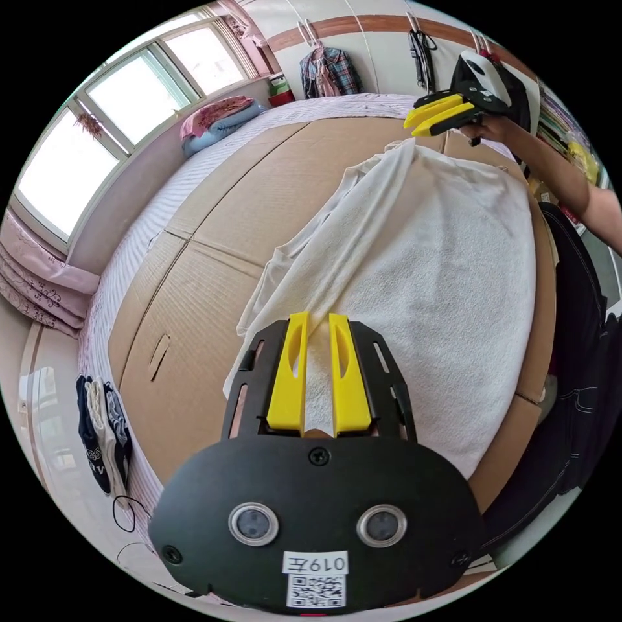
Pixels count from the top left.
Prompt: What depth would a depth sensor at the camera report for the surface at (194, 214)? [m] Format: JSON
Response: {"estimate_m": 0.658}

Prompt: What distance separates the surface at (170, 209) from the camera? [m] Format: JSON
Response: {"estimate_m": 0.886}

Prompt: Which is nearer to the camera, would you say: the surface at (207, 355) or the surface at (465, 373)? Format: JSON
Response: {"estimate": "surface at (465, 373)"}

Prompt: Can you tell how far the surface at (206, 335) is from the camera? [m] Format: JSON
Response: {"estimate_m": 0.403}

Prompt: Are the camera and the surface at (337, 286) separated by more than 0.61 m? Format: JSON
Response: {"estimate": false}

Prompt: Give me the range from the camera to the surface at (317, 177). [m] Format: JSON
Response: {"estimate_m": 0.483}

